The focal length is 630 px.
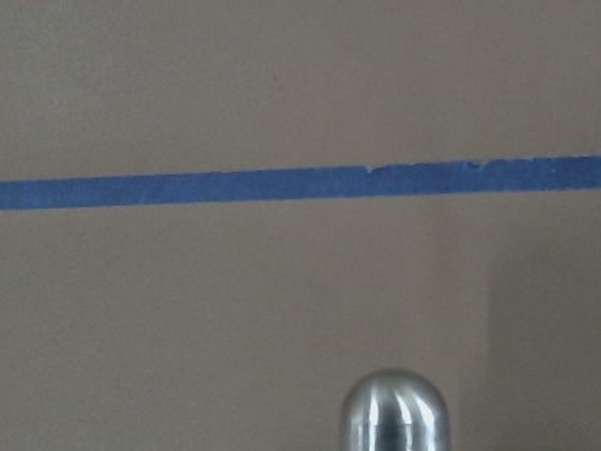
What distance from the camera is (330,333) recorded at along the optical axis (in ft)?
0.645

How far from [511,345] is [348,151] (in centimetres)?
7.7

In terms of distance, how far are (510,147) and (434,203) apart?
2.8 cm

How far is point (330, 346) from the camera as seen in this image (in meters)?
0.196

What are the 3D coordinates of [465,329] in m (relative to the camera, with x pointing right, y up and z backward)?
(0.050, -0.031, -0.187)

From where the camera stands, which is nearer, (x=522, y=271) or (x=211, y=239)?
(x=522, y=271)

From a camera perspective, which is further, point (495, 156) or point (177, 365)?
point (177, 365)

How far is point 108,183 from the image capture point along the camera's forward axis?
217mm

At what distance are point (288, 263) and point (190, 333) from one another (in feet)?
0.130

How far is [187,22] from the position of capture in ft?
0.699

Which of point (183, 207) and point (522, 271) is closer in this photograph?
point (522, 271)

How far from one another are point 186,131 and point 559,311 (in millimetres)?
130

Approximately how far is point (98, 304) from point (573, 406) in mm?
153

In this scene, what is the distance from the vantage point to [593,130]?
181 millimetres

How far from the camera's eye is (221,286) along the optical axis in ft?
0.676

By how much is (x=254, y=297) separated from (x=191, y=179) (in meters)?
0.044

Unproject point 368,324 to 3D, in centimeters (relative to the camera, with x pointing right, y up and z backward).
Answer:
(2.1, -3.1, -19.4)

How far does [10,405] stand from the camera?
0.731ft

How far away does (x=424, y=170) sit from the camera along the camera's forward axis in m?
0.192

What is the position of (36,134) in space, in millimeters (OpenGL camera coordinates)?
(-90, 31, -225)

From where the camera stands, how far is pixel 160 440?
0.209m
